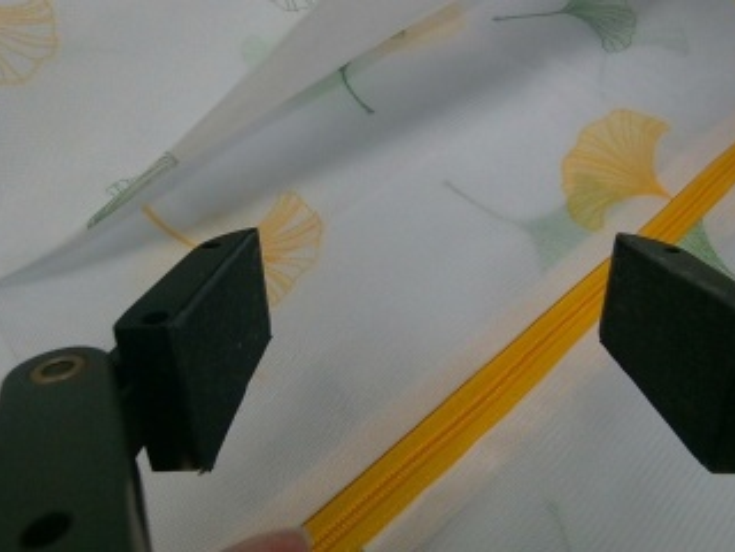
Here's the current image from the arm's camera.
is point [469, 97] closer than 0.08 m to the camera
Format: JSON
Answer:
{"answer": false}
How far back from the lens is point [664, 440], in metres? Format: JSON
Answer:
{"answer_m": 0.116}
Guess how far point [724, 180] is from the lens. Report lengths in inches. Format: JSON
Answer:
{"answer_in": 6.1}
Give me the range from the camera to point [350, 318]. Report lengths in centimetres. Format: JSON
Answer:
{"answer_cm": 13.6}
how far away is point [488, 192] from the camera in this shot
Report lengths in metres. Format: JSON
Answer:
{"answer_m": 0.157}
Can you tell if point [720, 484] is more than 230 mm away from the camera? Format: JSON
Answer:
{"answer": false}
